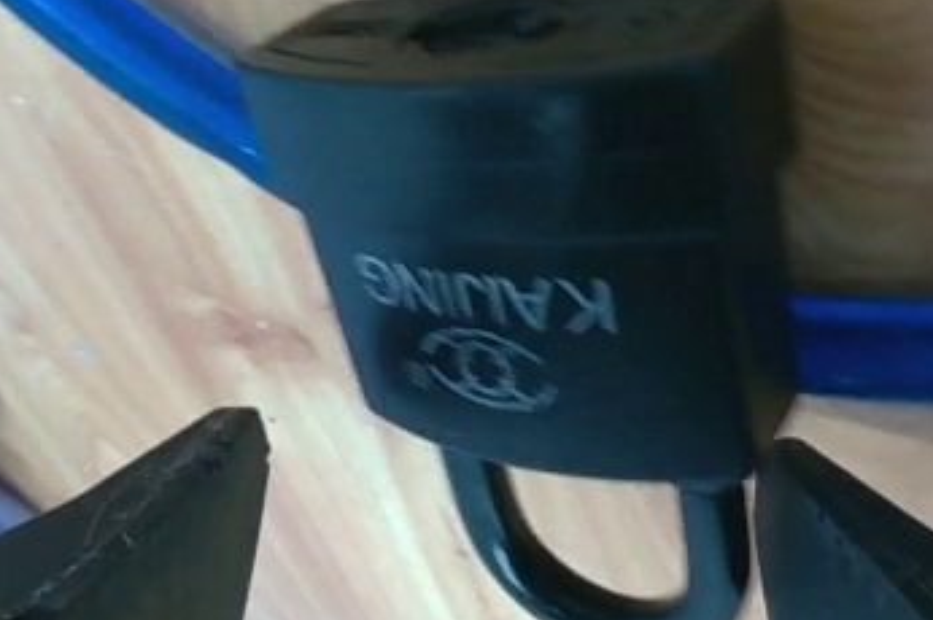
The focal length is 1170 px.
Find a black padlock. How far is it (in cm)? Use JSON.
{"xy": [529, 138], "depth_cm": 10.6}
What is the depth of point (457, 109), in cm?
10.7
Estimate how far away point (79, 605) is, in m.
0.087
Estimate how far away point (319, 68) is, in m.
0.117
